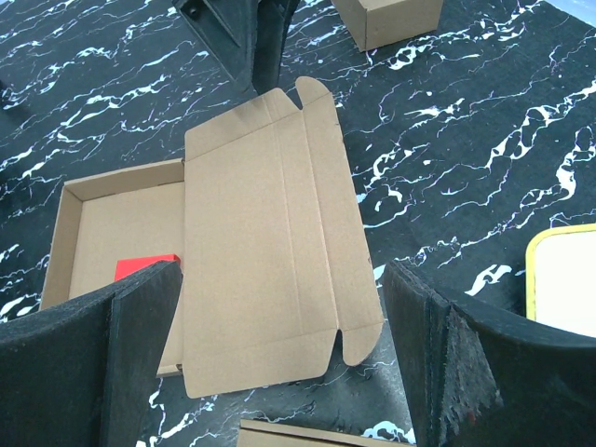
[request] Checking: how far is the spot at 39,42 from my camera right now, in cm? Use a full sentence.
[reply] The distance from the camera to the spot at 39,42 is 55.7 cm.
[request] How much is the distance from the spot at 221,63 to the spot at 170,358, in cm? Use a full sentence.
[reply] The distance of the spot at 221,63 from the spot at 170,358 is about 25.1 cm.
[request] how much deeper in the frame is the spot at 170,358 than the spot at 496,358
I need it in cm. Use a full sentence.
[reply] The extra depth of the spot at 170,358 over the spot at 496,358 is 24.1 cm.
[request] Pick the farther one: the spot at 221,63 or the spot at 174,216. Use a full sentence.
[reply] Between the spot at 221,63 and the spot at 174,216, the one lying at greater depth is the spot at 174,216.
